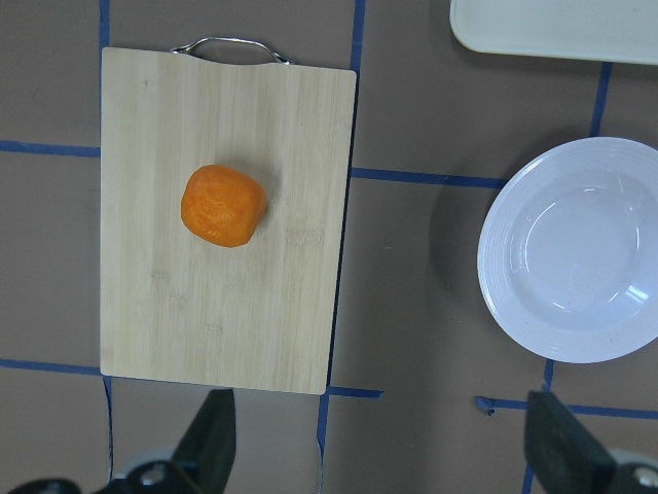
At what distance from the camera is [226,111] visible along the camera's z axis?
464 millimetres

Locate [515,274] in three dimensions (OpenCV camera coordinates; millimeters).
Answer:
(185, 25, 480)

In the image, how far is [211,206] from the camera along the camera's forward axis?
0.41 m

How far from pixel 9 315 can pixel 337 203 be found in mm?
375

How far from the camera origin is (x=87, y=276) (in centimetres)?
50.4

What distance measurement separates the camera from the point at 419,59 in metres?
0.46

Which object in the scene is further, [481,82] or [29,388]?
[29,388]

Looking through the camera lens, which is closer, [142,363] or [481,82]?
[481,82]

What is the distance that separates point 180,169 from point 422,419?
37.3 centimetres

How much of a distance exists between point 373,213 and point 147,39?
0.904ft

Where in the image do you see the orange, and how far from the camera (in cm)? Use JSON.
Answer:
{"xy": [221, 206], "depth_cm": 41.3}

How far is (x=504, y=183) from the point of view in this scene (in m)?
0.48

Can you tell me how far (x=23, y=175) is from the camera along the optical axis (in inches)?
19.05

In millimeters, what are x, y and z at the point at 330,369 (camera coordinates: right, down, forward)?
(-1, 132, 522)

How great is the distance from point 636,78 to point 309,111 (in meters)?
0.32

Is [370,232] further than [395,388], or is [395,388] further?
[395,388]

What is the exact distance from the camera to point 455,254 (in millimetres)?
496

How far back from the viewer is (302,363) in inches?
20.16
